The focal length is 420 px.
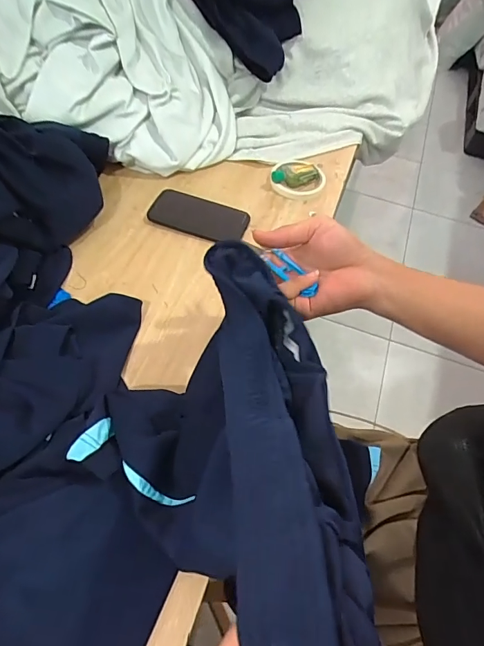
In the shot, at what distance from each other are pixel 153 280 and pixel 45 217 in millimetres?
175

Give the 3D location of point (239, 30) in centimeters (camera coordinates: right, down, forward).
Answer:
(-0.4, -52.8, 76.3)

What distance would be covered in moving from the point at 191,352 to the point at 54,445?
185 millimetres

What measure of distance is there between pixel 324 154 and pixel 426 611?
0.718m

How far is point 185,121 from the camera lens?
0.713 metres

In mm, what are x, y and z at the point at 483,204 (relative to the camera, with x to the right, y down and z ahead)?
(1175, -577, 2053)

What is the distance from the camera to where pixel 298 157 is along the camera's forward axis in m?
0.792

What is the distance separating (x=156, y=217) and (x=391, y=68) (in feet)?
2.096

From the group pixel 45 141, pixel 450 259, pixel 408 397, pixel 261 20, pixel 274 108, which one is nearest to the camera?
pixel 45 141

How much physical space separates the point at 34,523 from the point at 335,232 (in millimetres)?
390

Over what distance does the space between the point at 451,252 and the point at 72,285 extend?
5.953 feet

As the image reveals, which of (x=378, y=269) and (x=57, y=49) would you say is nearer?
(x=378, y=269)

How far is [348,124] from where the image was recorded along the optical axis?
0.844 m

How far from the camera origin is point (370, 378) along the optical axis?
1.470 metres

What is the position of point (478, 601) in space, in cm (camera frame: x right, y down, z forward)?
(18.4, 21.7, 32.9)

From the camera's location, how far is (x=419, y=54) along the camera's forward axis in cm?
105.1

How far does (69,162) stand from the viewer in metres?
0.611

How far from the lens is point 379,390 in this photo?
147.7 centimetres

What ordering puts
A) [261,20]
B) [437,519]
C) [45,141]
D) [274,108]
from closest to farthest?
[437,519], [45,141], [261,20], [274,108]

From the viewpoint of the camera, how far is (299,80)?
844 mm

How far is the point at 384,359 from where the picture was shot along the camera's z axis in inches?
57.78

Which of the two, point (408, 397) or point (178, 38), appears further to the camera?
point (408, 397)

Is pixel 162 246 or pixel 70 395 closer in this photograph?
pixel 70 395
